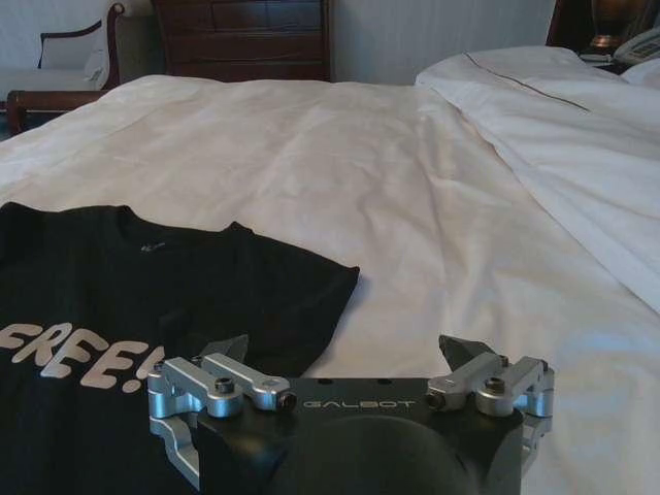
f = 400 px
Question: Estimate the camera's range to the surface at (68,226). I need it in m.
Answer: 0.522m.

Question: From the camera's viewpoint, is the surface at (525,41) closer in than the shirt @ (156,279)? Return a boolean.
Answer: False

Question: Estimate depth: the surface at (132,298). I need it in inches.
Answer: 16.5in.

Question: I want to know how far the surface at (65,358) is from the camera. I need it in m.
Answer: 0.352m.

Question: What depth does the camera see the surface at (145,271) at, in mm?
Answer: 453mm.

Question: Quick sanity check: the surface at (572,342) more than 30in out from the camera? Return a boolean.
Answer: False

